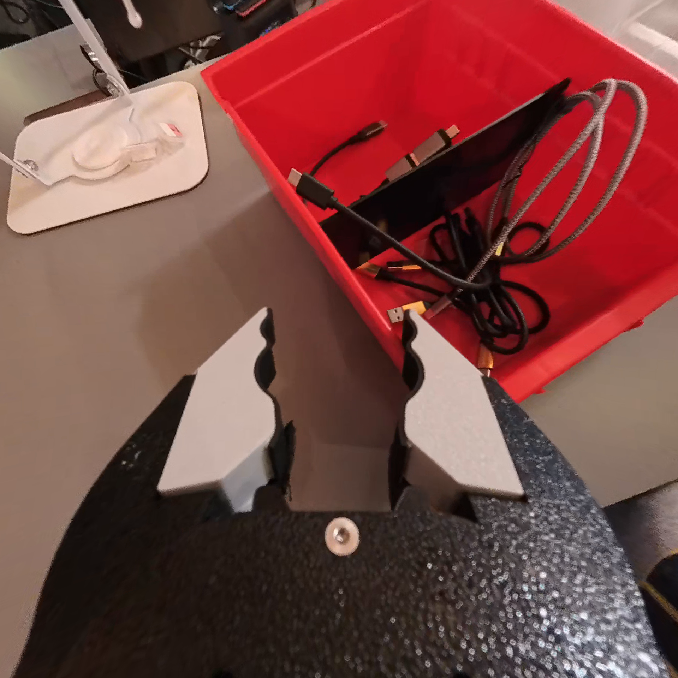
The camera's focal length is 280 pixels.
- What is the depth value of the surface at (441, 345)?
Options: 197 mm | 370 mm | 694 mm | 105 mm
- 105 mm
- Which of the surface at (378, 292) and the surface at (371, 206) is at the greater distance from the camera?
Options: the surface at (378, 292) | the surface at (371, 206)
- the surface at (378, 292)
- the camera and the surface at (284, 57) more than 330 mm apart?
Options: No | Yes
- No
